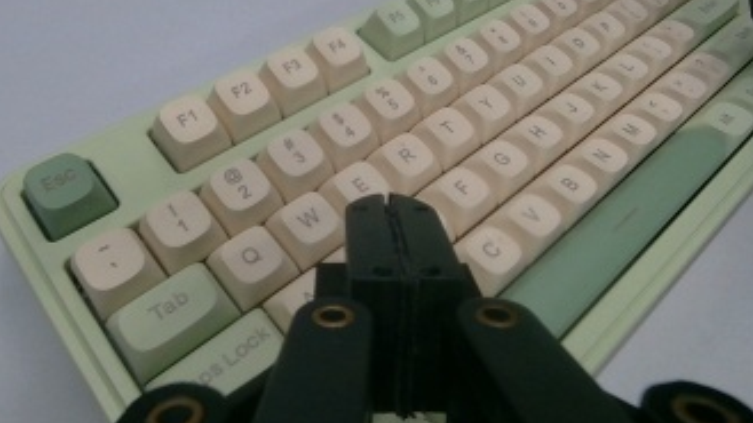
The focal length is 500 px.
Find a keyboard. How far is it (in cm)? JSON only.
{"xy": [564, 94], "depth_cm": 17.5}
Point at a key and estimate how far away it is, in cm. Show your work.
Location: (117, 270)
Edges: (94, 241), (134, 298)
Span in pixels = √((134 - 94)² + (298 - 241)²) = 70 px
True span ≈ 1.7 cm
Depth = focal length · true span / span in pixels = 500 · 1.7 / 70 = 12.1 cm
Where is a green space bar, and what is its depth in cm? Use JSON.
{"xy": [561, 284], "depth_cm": 13.3}
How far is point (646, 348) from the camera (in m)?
0.15
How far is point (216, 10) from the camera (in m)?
0.24
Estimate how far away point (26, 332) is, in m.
0.14
